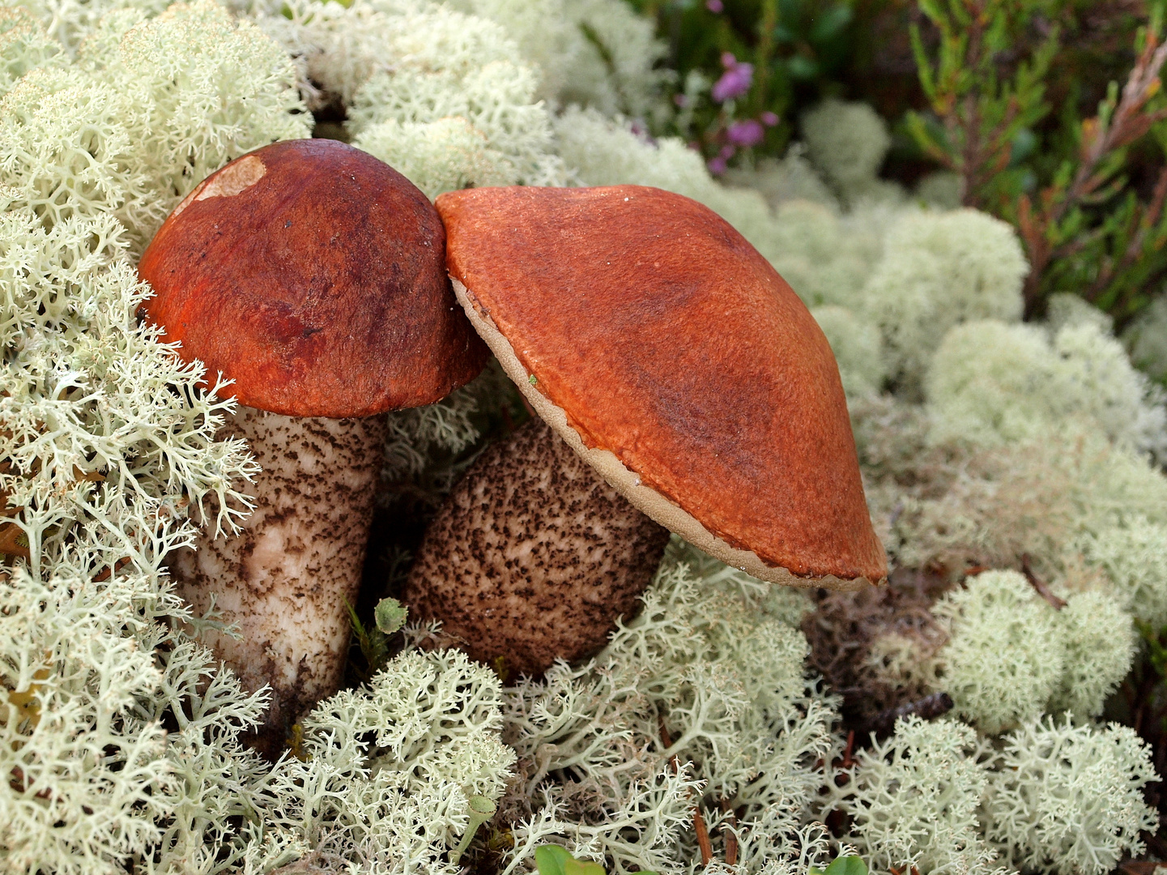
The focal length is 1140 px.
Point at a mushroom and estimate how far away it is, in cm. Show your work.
Position in the image: (321, 378)
Edges: (270, 753), (321, 140)
Size in pixels = sqrt((321 - 270)**2 + (753 - 140)**2) = 615 px
Physical size ~ 13.7 cm
Distance from the camera = focal length * physical size / size in pixels = 1140 * 13.7 / 615 = 25.4 cm
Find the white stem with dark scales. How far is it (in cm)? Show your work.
Position in the image: (290, 558)
Edges: (257, 745), (317, 418)
Size in pixels = sqrt((317 - 257)**2 + (745 - 418)**2) = 332 px
Physical size ~ 8.1 cm
Distance from the camera = focal length * physical size / size in pixels = 1140 * 8.1 / 332 = 27.8 cm
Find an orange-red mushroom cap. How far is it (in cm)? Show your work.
Position in the image: (671, 368)
Edges: (468, 189), (884, 575)
Size in pixels = sqrt((884 - 468)**2 + (575 - 189)**2) = 567 px
Physical size ~ 12.2 cm
Distance from the camera = focal length * physical size / size in pixels = 1140 * 12.2 / 567 = 24.5 cm
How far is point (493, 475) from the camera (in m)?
0.29
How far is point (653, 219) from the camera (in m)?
0.27
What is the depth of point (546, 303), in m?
0.24
